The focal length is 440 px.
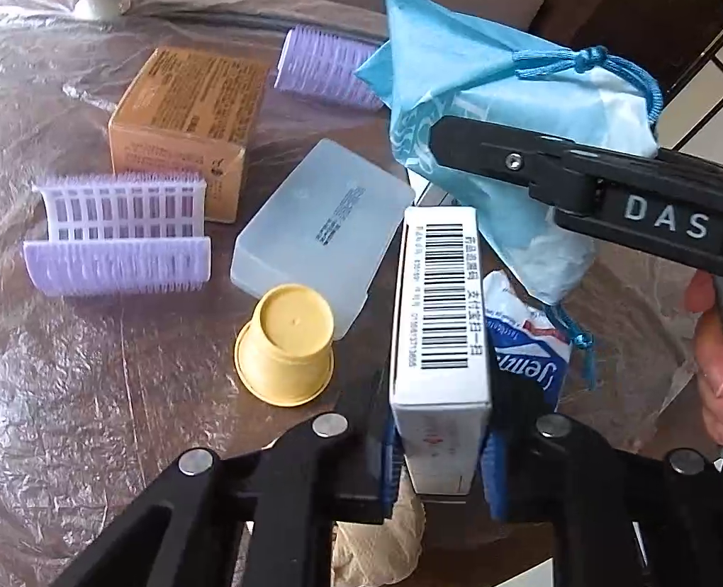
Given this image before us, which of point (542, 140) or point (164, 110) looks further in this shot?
point (164, 110)

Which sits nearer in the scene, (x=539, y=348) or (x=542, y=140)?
(x=542, y=140)

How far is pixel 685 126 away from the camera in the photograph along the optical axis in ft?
3.095

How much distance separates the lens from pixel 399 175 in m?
0.234

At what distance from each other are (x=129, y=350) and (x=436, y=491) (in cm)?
11.3

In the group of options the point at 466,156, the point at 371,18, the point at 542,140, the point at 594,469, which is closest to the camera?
the point at 594,469

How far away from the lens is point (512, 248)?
0.152 m

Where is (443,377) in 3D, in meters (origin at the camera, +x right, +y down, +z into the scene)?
(0.014, 0.015, 0.076)

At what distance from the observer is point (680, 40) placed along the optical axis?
124.8 centimetres

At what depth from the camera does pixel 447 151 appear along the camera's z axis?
13.9 centimetres

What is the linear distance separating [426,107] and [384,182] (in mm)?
56

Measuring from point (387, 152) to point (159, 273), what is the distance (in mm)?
152

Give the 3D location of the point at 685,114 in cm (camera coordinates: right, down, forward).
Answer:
(95.0, -52.1, 95.2)

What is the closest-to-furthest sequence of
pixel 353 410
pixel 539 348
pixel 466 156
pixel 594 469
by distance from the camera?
pixel 594 469, pixel 353 410, pixel 466 156, pixel 539 348

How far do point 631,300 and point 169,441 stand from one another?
10.84 inches

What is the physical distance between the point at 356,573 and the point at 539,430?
0.248 ft

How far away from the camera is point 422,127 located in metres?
0.150

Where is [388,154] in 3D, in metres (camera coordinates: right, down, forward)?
(0.014, -0.080, 0.241)

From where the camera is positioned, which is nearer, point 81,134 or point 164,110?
point 164,110

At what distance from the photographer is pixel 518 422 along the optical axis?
82 millimetres

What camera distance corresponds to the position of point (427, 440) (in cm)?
8.5

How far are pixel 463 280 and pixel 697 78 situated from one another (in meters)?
1.422

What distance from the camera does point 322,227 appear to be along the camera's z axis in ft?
0.555
